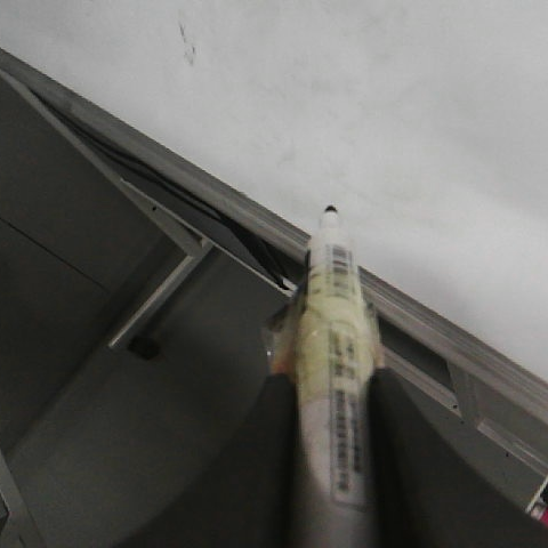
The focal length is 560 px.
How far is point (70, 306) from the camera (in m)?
1.222
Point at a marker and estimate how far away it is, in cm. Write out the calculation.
Pixel: (336, 347)
Opposite edges: (296, 377), (368, 377)
Apparent span = 368 - 296 = 72 px
Physical span ≈ 1.4 cm
Depth = focal length · physical span / apparent span = 560 · 1.4 / 72 = 10.9 cm
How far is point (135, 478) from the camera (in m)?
1.213
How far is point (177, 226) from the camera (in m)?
1.231
